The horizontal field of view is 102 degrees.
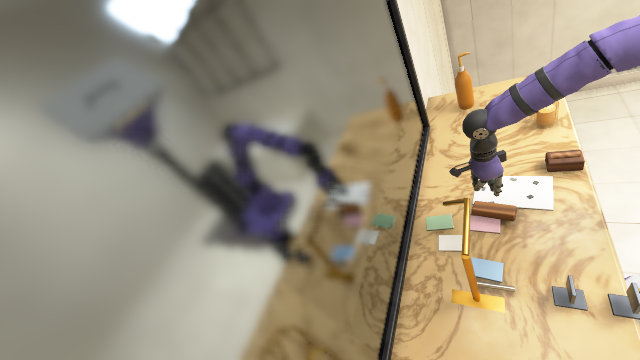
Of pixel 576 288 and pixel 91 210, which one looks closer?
pixel 91 210

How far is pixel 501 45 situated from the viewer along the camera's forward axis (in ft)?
7.132

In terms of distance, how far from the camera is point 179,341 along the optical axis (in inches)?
11.58

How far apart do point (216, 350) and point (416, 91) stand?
1.213 meters

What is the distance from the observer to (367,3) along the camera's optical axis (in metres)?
0.796

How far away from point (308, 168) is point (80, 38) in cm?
34.9

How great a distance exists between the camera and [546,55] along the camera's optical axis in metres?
2.119

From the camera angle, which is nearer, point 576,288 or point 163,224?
point 163,224

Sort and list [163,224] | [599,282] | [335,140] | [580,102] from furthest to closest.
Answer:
1. [580,102]
2. [599,282]
3. [335,140]
4. [163,224]

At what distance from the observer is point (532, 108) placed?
543mm

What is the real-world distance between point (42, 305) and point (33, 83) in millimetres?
179

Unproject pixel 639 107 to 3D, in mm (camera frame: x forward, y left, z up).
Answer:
(1865, -2272, 516)

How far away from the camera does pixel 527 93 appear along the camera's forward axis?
53.3 cm

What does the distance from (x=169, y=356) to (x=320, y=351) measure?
0.309 m

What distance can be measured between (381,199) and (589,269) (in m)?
0.551

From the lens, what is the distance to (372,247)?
728 mm

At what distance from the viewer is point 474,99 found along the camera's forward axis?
132.7 centimetres

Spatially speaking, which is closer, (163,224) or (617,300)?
(163,224)

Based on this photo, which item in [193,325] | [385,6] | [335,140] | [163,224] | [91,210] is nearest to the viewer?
[91,210]

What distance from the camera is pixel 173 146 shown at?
30.1 cm

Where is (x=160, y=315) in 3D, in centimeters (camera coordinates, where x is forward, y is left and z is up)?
(28.0, 17.0, -14.5)

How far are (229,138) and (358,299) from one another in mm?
501

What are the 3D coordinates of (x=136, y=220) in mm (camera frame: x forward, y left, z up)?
(267, 187, -41)
